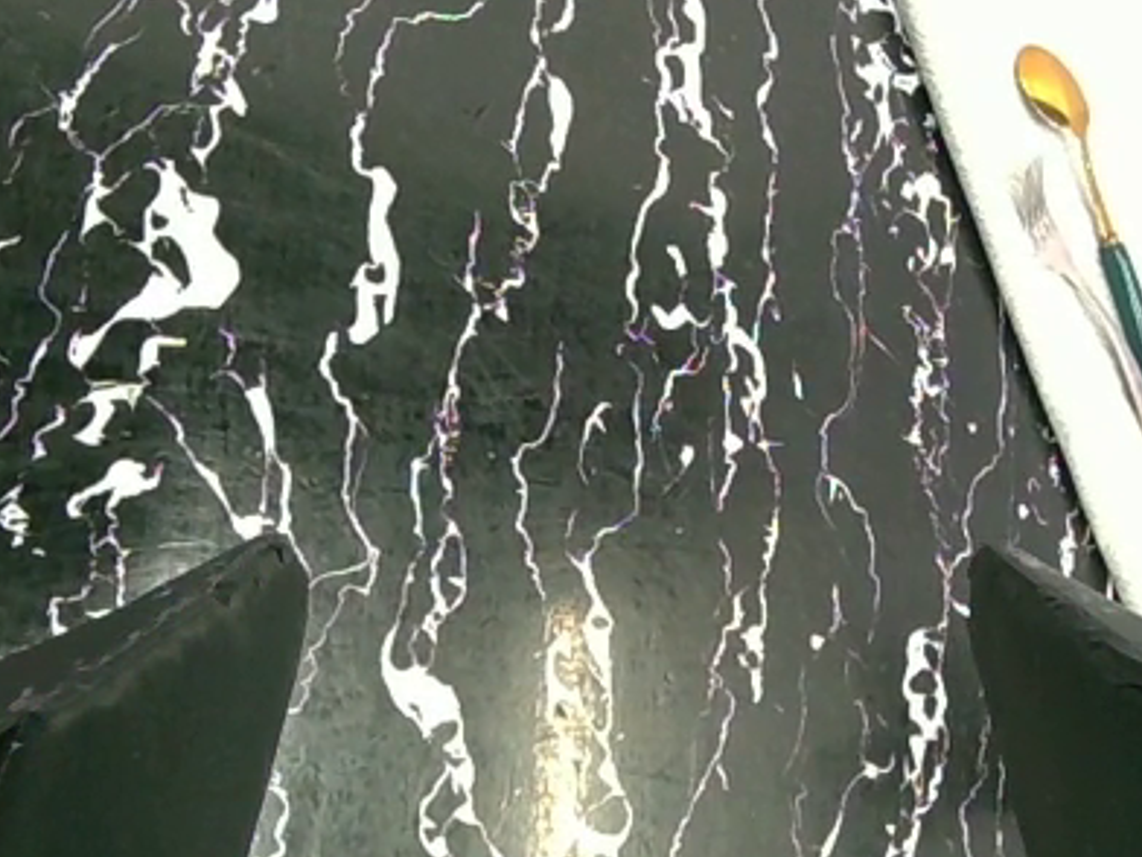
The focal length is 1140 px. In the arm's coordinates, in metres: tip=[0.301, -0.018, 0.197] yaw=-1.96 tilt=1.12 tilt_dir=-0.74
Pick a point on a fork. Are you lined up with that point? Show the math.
Fork: pixel (1032, 193)
Where the gripper would land, going straight down: (228, 563)
Offset right in the image ≈ 0.344 m
Offset up in the image ≈ 0.174 m
Image right, in the arm's axes = (cos(yaw), sin(yaw)) = (cos(-1.96), sin(-1.96)) = (-0.379, -0.925)
Image up, in the arm's axes = (-sin(yaw), cos(yaw)) = (0.925, -0.379)
Move = offset right × image right + offset up × image up = 0.344 × (-0.379, -0.925) + 0.174 × (0.925, -0.379) = (0.031, -0.384) m
Target = tip + move = (0.301, -0.018) + (0.031, -0.384) = (0.332, -0.402) m
Length of the move = √(0.031² + (-0.384)²) = 0.385 m
Lined up (within 0.02 m)? 0.385 ≥ 0.02, so no
